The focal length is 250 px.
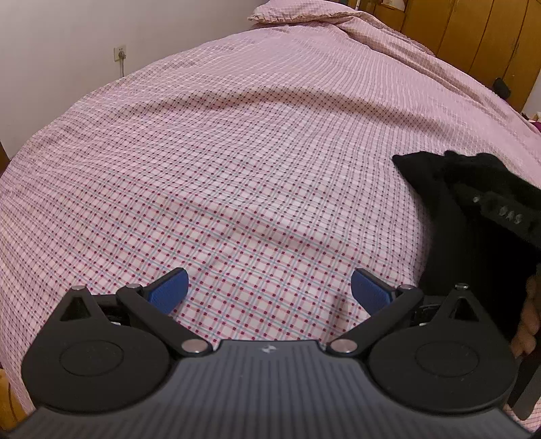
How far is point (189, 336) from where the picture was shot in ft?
0.210

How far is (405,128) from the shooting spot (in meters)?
0.323

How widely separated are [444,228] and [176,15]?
1.963 m

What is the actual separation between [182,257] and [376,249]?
14.6cm

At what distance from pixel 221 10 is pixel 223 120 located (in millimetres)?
2148

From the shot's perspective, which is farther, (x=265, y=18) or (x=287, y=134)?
(x=265, y=18)

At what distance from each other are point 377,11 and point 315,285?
3.149 metres

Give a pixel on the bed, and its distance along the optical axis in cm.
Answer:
(236, 152), 23.3 cm

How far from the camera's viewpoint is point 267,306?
153 mm

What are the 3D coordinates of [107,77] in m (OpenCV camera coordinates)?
(-0.968, -0.796, 1.096)

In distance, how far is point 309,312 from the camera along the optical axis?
0.153 m

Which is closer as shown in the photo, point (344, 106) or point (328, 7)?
point (344, 106)

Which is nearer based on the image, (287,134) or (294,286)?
(294,286)

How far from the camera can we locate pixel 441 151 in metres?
0.307

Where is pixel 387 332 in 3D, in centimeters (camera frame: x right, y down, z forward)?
(3.6, 3.7, 6.7)

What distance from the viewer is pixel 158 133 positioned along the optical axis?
24.0cm

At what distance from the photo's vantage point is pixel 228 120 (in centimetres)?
27.1

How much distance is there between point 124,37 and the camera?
1.038 meters
